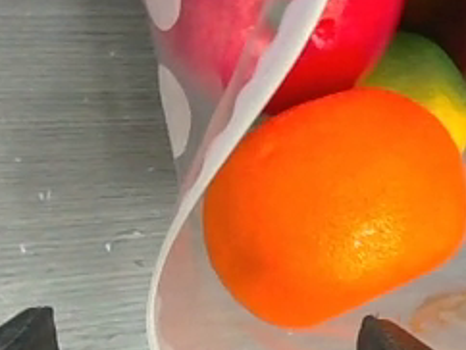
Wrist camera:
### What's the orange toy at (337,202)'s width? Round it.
0.07 m

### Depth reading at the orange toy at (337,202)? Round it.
0.19 m

